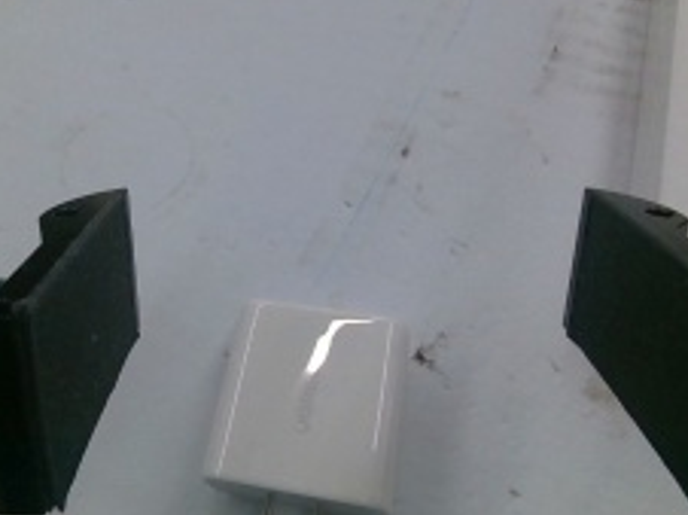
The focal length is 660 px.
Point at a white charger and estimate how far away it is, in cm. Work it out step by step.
Pixel: (308, 406)
Edge pixels: (213, 426), (394, 447)
Apparent size = √((394 − 213)² + (447 − 426)²) = 182 px
Actual size ≈ 4.6 cm
Depth = focal length × actual size / apparent size = 660 × 4.6 / 182 = 16.7 cm
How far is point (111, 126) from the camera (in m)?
0.254
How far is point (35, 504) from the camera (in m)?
0.076
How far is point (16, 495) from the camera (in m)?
0.076
